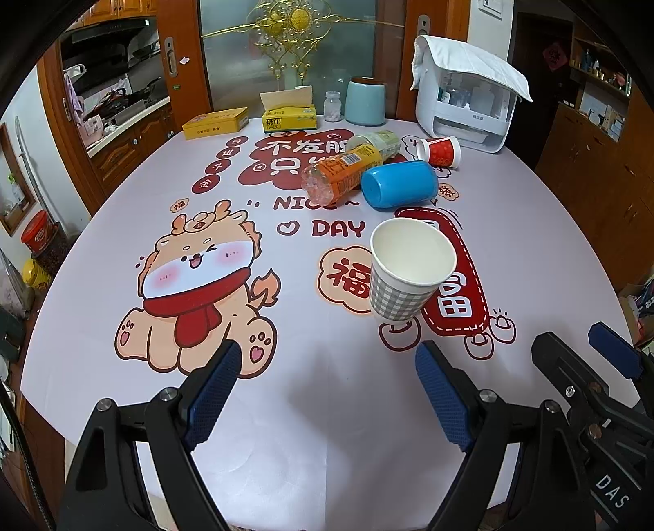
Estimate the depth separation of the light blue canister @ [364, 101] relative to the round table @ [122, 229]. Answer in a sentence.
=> The camera's distance to the light blue canister @ [364, 101] is greater than its distance to the round table @ [122, 229] by 18.7 cm.
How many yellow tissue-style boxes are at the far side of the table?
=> Two
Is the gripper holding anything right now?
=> No, the gripper's jaws are open and empty.
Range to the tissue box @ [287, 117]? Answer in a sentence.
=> From the viewpoint of this photo, the tissue box @ [287, 117] is 51.7 cm away.
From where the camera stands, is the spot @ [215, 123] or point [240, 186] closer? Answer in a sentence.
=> For the spot @ [215, 123] versus point [240, 186], closer to the camera is point [240, 186].
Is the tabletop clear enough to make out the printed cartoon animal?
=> Yes, the tabletop is well lit and the cartoon animal is in clear focus.
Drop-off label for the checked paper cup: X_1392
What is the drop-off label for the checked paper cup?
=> The drop-off label for the checked paper cup is X_1392.
